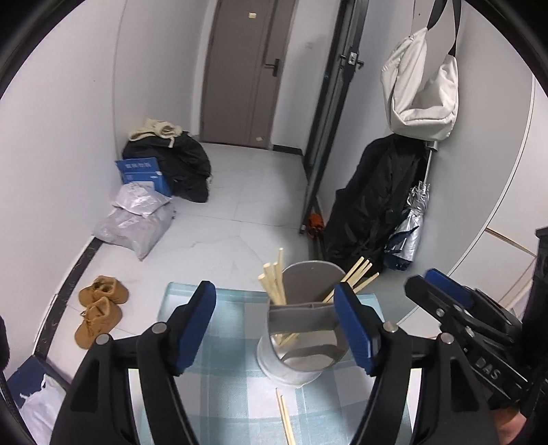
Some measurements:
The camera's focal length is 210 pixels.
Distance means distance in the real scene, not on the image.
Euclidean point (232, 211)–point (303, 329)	112.1 centimetres.
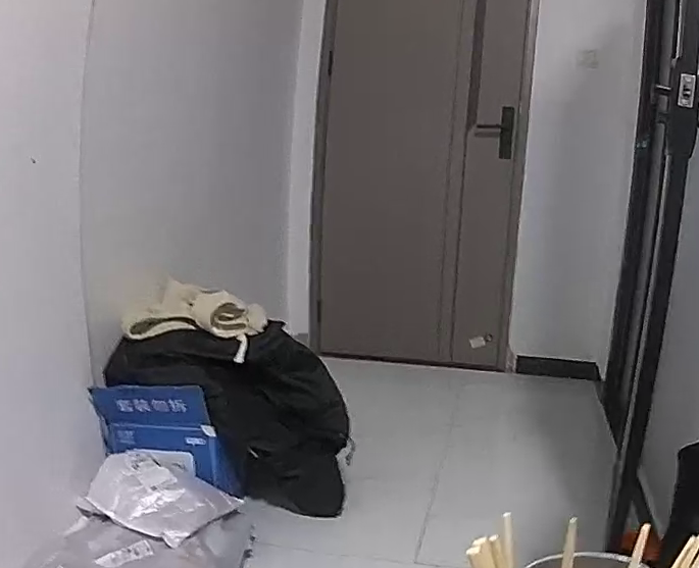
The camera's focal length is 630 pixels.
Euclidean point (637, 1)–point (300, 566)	231.6 centimetres.
